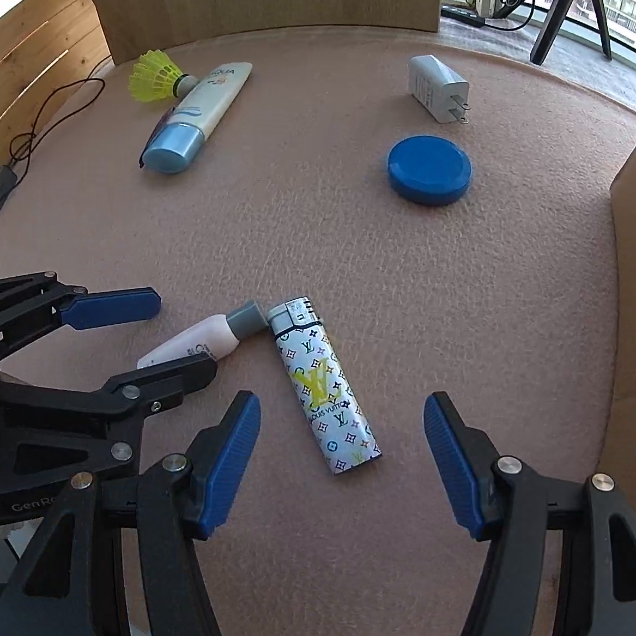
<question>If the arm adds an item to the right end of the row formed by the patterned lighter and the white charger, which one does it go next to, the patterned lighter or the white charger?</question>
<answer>The white charger</answer>
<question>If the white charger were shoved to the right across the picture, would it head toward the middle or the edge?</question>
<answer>The edge</answer>
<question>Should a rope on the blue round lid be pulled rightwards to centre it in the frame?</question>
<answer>No</answer>
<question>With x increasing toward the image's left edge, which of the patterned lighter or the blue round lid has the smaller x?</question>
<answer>The blue round lid</answer>
